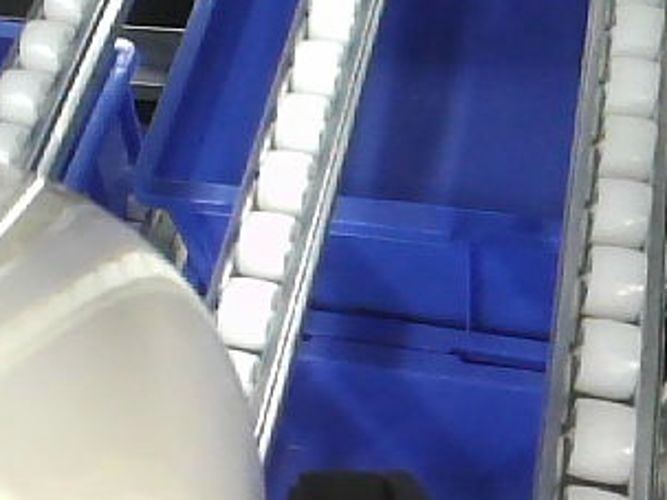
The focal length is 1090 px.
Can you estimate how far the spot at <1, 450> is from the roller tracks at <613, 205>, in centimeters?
about 40.6 cm
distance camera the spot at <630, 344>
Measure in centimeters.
about 41.6 cm
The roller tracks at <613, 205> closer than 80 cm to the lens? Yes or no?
yes
